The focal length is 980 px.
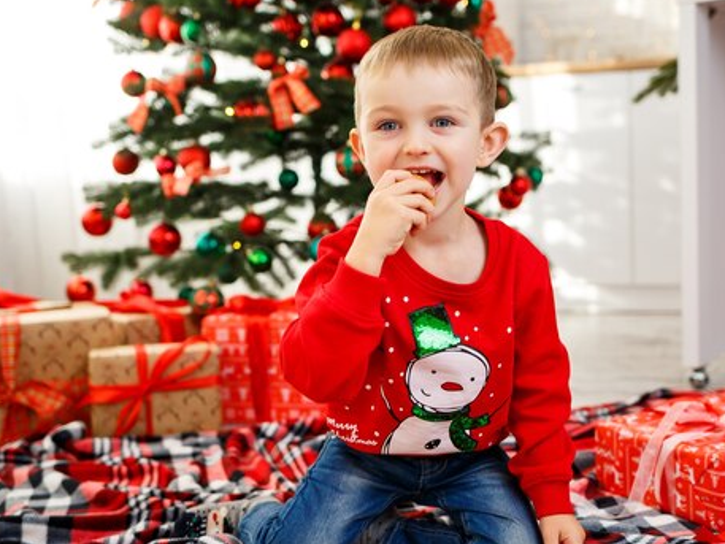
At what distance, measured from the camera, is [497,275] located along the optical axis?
104 cm

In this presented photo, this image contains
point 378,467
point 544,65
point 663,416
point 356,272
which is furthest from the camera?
point 544,65

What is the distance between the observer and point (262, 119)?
6.50 feet

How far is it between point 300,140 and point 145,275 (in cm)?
44

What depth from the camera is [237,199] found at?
207 centimetres

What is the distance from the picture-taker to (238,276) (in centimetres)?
203

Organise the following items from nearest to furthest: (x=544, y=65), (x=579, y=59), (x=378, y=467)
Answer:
(x=378, y=467), (x=544, y=65), (x=579, y=59)

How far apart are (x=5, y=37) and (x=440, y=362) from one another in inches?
71.9

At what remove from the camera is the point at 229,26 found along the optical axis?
2.02 m

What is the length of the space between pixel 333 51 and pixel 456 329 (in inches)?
45.0

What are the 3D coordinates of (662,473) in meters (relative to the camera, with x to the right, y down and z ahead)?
(0.38, 0.26, 1.23)

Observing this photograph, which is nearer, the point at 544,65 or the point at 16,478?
the point at 16,478

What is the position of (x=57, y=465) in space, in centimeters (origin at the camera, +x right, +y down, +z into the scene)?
(-46, 30, 149)

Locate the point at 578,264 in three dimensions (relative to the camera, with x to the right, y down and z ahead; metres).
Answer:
(0.73, -0.03, 3.29)

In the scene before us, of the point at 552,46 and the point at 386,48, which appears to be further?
the point at 552,46

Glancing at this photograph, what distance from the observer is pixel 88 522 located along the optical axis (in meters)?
1.26

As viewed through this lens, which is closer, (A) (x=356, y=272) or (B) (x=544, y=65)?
(A) (x=356, y=272)

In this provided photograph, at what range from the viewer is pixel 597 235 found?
326 cm

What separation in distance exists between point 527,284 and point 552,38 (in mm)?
2995

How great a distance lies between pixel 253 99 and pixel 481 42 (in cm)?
54

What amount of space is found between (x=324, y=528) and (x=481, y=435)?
196mm

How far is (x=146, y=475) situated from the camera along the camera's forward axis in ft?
4.87

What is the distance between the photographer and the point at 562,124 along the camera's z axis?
10.7 feet
